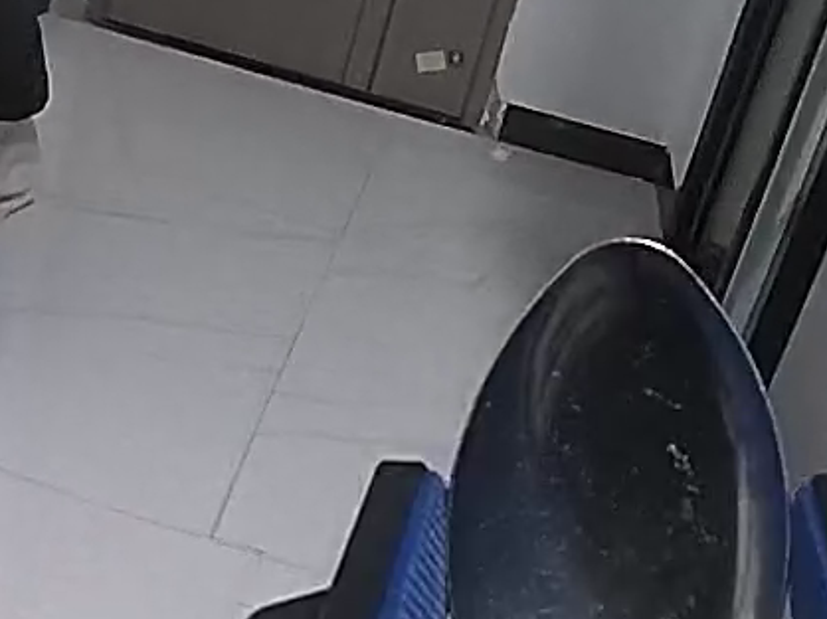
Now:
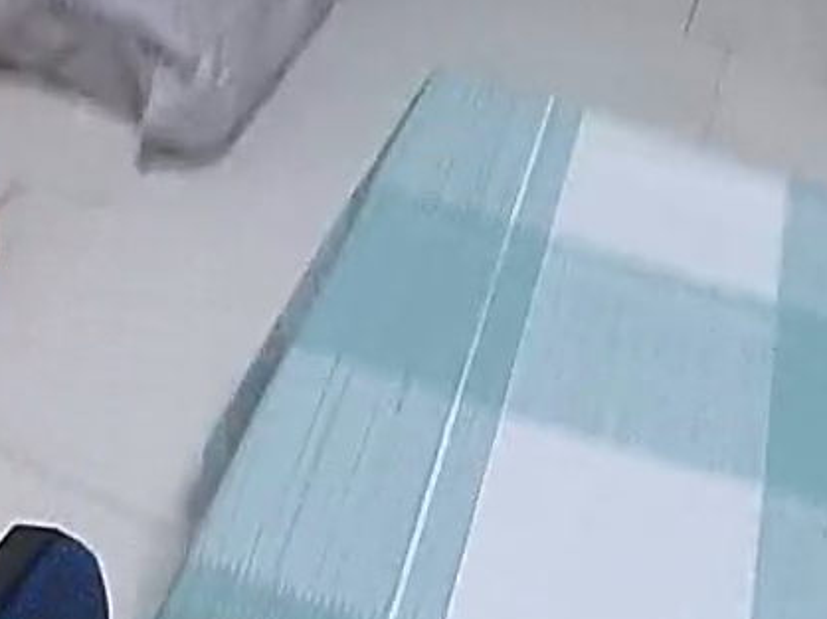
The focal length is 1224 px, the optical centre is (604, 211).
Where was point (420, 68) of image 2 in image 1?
out of view
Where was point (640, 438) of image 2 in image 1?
out of view
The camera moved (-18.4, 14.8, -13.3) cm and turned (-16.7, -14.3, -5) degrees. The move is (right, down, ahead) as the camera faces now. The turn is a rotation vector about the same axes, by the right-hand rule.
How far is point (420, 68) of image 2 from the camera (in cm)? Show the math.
Match in image 1: out of view, so can't triangulate
Depth ≈ 114.0 cm
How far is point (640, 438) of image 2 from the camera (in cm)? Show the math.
Match in image 1: out of view, so can't triangulate
Depth ≈ 33.2 cm
